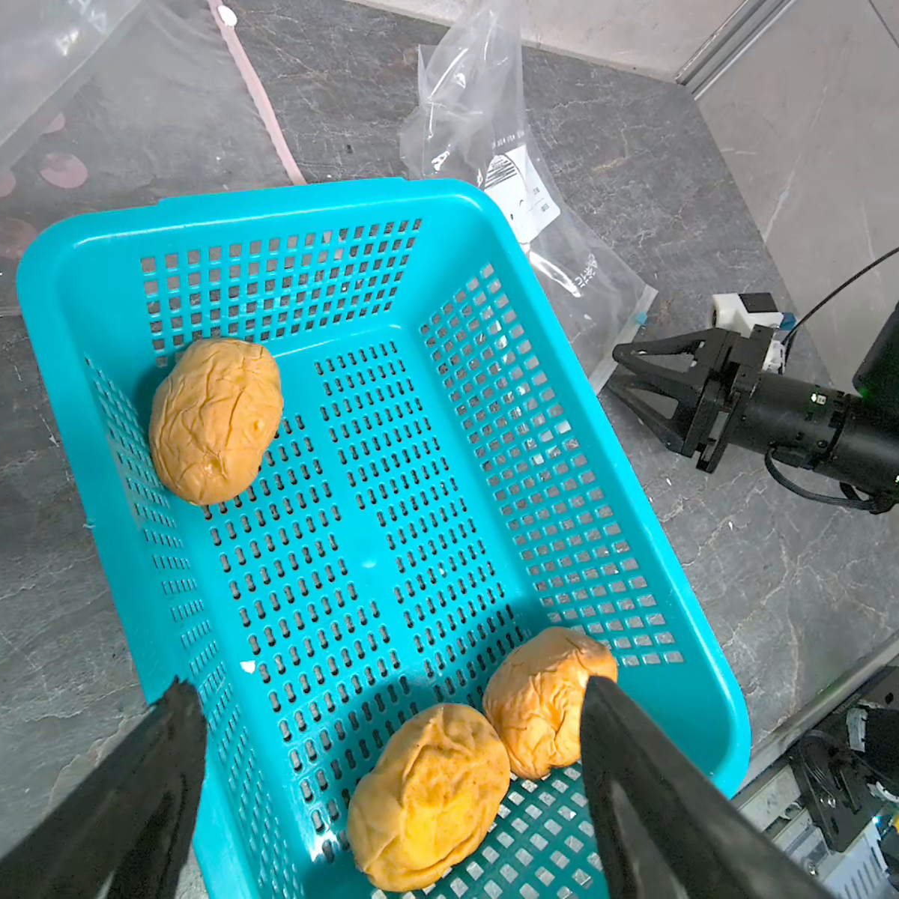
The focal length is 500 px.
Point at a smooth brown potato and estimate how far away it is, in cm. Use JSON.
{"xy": [432, 791], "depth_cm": 23.9}
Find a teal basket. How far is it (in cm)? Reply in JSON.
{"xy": [443, 519], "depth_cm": 35.5}
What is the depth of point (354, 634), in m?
0.303
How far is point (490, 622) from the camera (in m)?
0.343
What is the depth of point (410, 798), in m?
0.234
